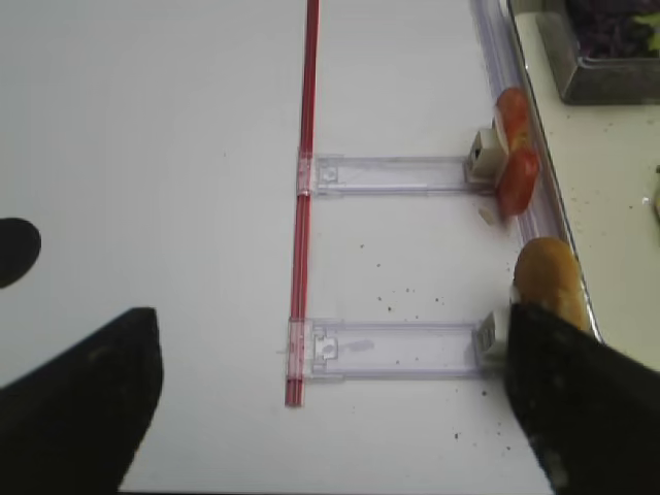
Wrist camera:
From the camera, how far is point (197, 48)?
0.478 m
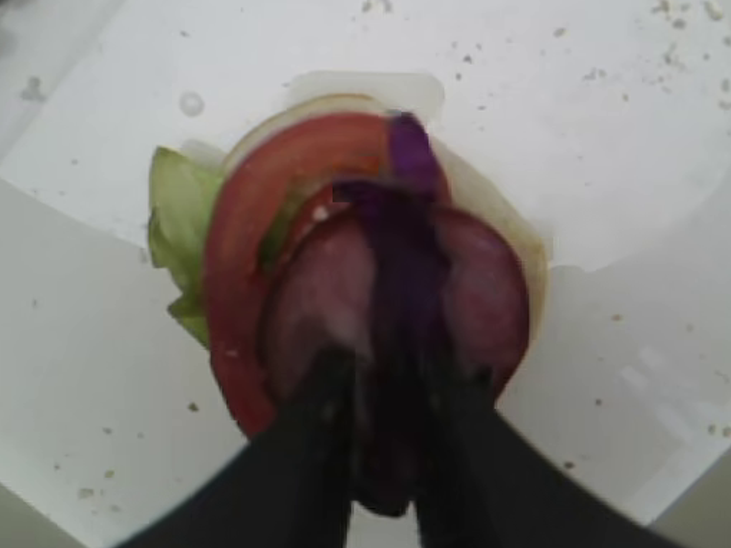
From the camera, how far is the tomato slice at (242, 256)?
0.156 m
